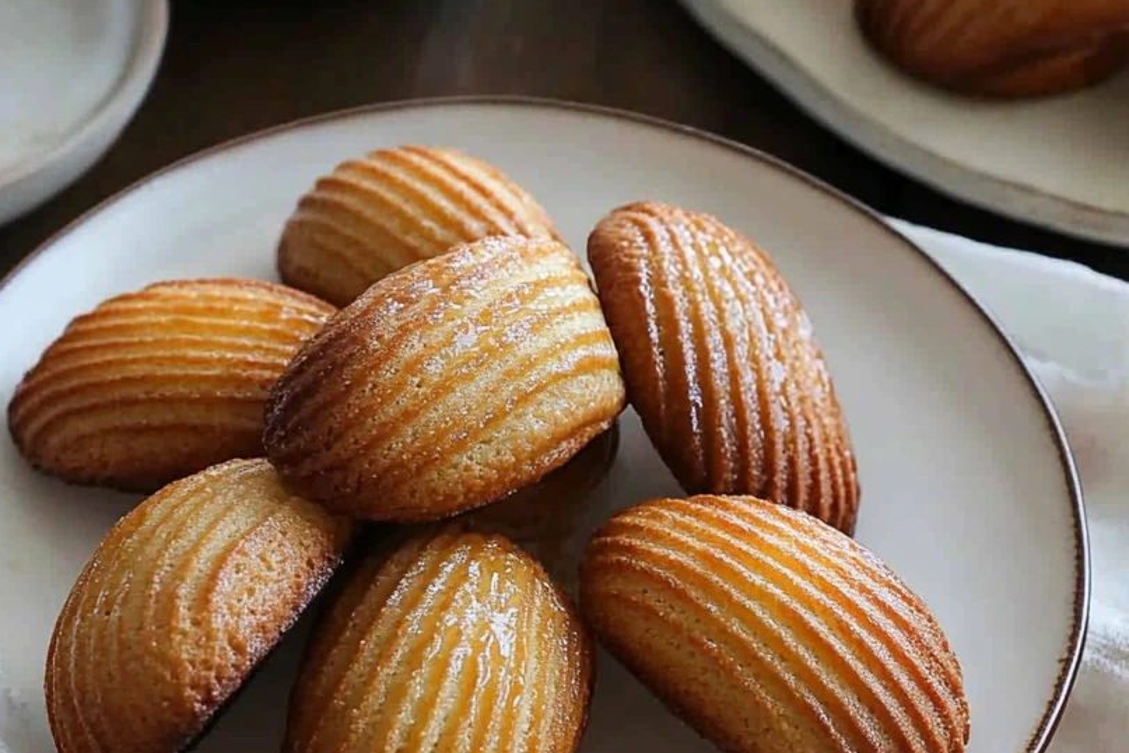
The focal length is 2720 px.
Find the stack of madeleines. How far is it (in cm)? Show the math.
Pixel: (463, 526)
Opposite edges: (16, 442), (926, 609)
Apparent span = sqrt((926 - 16)^2 + (609 - 442)^2) = 925 px
True span ≈ 16.8 cm
Depth = focal length * true span / apparent span = 2720 * 16.8 / 925 = 49.4 cm
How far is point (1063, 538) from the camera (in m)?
0.531
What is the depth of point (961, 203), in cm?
64.4
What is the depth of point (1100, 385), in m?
0.576
